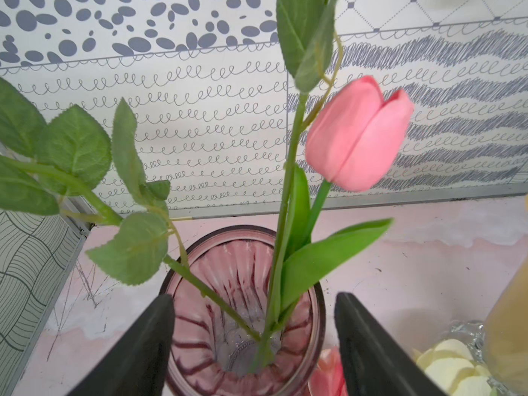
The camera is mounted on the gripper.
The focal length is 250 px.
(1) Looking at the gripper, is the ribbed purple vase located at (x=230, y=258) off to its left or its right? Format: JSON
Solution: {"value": "left"}
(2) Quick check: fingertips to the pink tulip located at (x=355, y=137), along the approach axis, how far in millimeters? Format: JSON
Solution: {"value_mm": 26}
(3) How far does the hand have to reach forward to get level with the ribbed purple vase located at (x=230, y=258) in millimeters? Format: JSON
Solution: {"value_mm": 73}
